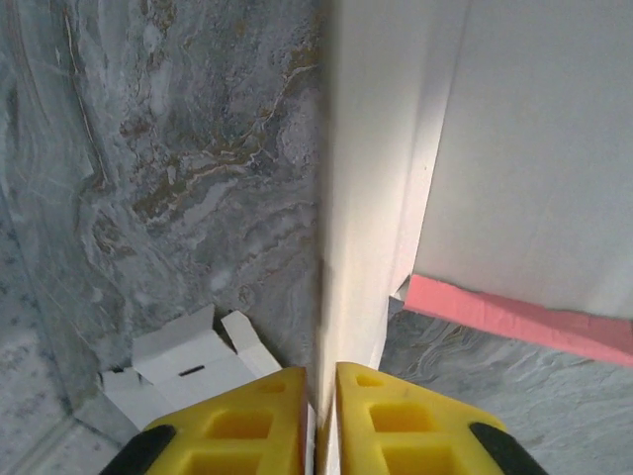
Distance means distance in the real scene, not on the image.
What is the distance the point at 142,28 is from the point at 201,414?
25.5 centimetres

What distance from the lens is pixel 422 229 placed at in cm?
24.1

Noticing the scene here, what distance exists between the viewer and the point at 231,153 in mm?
265

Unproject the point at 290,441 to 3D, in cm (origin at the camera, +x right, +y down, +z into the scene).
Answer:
(-0.4, 3.2, 6.1)

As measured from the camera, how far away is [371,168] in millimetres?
231

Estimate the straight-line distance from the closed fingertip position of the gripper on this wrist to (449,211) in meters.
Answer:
0.165

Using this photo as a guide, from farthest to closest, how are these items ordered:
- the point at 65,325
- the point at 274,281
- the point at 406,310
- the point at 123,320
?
the point at 65,325 → the point at 123,320 → the point at 274,281 → the point at 406,310

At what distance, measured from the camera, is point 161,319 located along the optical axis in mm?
396

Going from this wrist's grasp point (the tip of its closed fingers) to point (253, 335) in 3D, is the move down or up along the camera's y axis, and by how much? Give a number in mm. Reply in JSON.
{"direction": "down", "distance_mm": 50}

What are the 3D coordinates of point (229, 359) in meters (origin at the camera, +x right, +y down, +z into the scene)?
(-0.079, 0.110, 0.347)

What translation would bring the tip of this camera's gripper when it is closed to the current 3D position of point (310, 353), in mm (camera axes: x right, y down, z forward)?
(-8, 66, 246)

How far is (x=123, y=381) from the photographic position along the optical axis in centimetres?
46.8

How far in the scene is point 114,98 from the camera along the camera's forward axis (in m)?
0.278

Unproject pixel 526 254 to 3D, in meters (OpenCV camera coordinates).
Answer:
(0.123, 0.010, 0.225)

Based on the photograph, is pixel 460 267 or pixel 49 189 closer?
pixel 460 267

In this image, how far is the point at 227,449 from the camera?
0.193ft

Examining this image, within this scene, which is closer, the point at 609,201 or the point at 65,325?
the point at 609,201

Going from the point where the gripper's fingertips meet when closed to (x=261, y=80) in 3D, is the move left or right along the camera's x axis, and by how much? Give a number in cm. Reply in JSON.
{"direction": "left", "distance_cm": 3.5}

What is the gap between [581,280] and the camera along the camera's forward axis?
0.727 feet

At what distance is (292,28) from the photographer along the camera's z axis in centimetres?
21.0

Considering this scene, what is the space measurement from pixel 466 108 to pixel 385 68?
4.8 centimetres

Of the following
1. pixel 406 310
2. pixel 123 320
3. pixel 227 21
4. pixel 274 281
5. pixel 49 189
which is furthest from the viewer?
pixel 123 320

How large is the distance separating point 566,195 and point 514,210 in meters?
0.026

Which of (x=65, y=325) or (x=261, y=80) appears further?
(x=65, y=325)

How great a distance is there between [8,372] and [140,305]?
285 millimetres

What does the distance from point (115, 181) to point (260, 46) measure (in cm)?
18.0

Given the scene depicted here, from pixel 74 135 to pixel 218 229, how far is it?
5.56 inches
